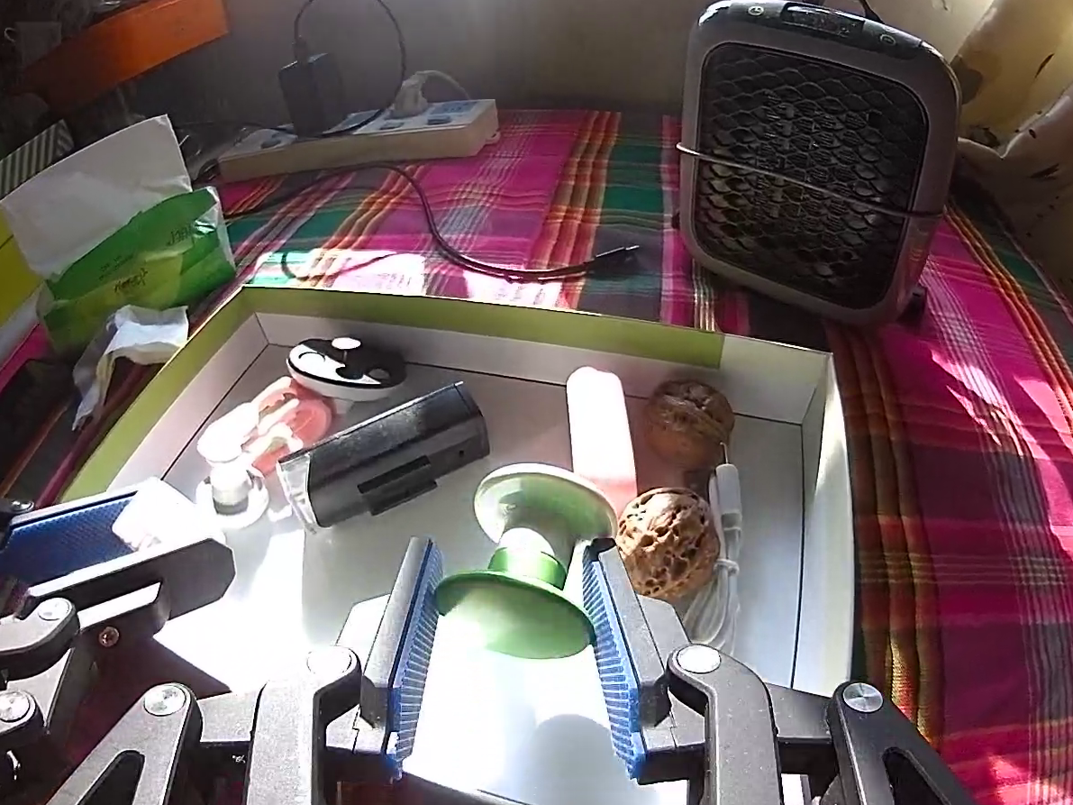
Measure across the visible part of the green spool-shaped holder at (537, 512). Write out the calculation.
Real size ≈ 4.0 cm
Opposite edges: (507, 653), (543, 465)
Size in pixels = √((543 - 507)² + (653 - 465)²) = 191 px
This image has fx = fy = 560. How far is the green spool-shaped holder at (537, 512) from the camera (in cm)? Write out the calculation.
Depth = focal length × real size / size in pixels = 560 × 4.0 / 191 = 11.7 cm
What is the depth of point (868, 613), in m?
0.13
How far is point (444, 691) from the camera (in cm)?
13.7
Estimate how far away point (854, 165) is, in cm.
16.3
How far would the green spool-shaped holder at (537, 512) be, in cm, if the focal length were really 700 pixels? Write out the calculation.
Depth = focal length × real size / size in pixels = 700 × 4.0 / 191 = 14.7 cm
